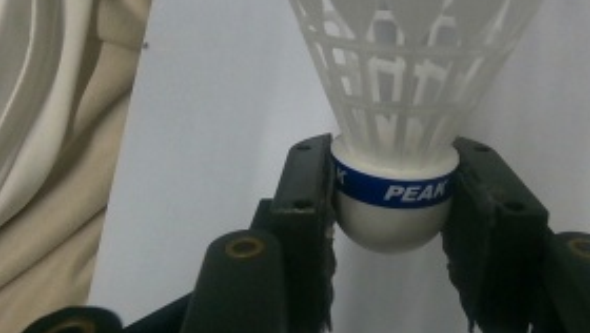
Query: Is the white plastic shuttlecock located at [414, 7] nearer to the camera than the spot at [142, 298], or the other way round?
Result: The white plastic shuttlecock located at [414, 7].
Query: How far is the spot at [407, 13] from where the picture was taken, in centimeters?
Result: 5.7 cm.
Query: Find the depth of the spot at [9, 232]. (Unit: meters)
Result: 0.236 m.
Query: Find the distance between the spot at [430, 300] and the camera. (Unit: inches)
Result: 7.1 in.
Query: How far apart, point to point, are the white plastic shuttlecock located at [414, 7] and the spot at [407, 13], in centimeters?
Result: 0.1 cm.
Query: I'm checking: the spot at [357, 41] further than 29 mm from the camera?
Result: Yes.
